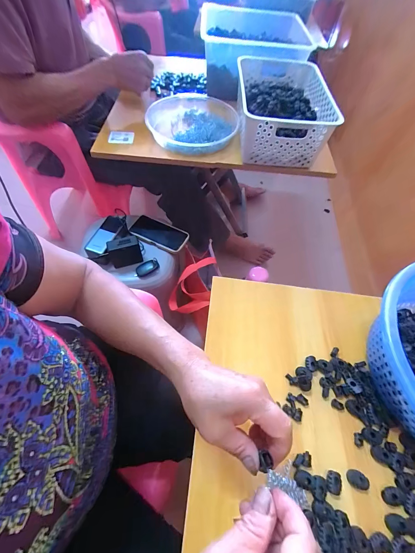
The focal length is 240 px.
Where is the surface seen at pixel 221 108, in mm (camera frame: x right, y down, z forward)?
(38, -478, 693)

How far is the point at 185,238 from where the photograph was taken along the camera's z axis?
693 mm

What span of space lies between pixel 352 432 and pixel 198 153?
0.592 m

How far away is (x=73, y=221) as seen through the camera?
945 millimetres

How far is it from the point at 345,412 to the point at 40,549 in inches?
13.34

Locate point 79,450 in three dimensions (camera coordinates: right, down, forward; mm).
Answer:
(-116, 158, 223)

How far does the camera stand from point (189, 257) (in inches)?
26.49

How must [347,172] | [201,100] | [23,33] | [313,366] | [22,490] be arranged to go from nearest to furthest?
[22,490], [313,366], [23,33], [201,100], [347,172]

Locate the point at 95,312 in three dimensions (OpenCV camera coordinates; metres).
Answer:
(-0.135, 0.044, 0.294)

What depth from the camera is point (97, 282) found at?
30.3 cm

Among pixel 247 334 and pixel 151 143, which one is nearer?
pixel 247 334

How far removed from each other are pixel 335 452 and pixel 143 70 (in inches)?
33.90

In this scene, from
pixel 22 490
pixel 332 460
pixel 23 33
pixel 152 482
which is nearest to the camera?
pixel 22 490

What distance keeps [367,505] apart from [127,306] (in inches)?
13.96

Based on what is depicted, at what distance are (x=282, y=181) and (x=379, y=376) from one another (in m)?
1.173

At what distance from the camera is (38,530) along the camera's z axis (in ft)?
0.591

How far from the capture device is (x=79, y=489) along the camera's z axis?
10.54 inches

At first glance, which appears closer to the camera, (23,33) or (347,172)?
(23,33)

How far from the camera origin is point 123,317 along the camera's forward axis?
0.936 ft

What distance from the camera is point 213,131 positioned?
0.579 m

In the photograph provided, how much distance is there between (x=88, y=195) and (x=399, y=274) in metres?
0.864

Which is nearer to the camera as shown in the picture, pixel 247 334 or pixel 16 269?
pixel 16 269

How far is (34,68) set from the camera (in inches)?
21.11
